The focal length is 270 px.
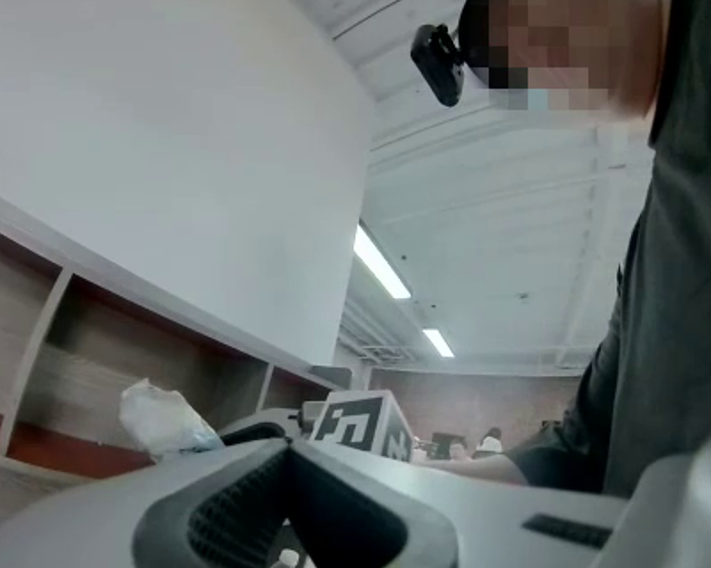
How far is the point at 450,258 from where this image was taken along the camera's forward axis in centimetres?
263.6

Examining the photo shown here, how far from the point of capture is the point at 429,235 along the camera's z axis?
2409 mm

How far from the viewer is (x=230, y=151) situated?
545mm

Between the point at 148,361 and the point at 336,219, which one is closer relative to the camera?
the point at 148,361

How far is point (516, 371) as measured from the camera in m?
4.424

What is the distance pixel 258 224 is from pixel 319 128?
507 millimetres

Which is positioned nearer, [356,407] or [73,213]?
[356,407]

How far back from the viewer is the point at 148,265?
1.181ft

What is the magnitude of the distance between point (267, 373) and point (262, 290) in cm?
23.8

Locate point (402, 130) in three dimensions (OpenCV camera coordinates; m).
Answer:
(0.317, -0.944, 1.607)

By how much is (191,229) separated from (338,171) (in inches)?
25.18

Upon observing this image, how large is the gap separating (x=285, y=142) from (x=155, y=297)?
57.7cm

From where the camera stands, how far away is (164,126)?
1.341 ft

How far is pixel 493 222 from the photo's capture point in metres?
2.147

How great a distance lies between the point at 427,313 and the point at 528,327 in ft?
4.692

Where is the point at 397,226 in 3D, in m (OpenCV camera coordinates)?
(0.367, -0.501, 2.383)

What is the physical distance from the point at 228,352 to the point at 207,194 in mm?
326

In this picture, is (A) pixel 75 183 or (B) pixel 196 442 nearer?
(B) pixel 196 442

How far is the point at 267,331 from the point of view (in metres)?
0.571

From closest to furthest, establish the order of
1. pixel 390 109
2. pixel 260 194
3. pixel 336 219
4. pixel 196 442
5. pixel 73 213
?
pixel 196 442 → pixel 73 213 → pixel 260 194 → pixel 336 219 → pixel 390 109

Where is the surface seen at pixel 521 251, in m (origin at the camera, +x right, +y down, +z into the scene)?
(1.498, -0.315, 2.362)

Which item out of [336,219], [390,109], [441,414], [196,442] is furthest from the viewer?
[441,414]

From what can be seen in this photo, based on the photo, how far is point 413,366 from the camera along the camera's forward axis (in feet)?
16.745
